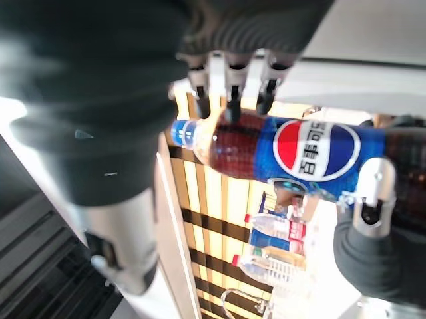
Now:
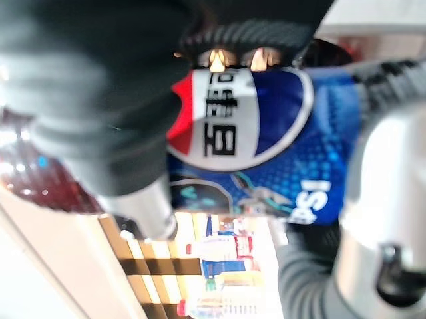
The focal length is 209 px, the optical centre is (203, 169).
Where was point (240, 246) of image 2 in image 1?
[293, 230]
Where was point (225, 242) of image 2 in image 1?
[281, 223]
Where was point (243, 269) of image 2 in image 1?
[287, 249]
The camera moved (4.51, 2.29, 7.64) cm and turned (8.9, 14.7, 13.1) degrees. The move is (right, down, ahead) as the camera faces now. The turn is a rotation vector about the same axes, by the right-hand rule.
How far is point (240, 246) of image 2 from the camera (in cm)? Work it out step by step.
In image 1: (293, 230)
Lens distortion: small
With the camera's turn undone = (293, 230) rotated by (-8.9, -14.7, -13.1) degrees = (252, 244)
Disparity in x = 252 - 240 = 12 px
Pixels from centre = 252 - 203 = 49 px
Depth = (focal length × move right - pixels from centre × move ahead) / disparity = (209 × 4.51 - 49 × 7.64) / 12 = (942.59 - 374.36) / 12 = 568.23 / 12 = 47.4 cm
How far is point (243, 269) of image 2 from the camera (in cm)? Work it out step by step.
In image 1: (287, 249)
Lens distortion: small
With the camera's turn undone = (287, 249) rotated by (-8.9, -14.7, -13.1) degrees = (252, 265)
Disparity in x = 252 - 243 = 9 px, too small to triangulate
Depth by eye ≈ 59.9 cm
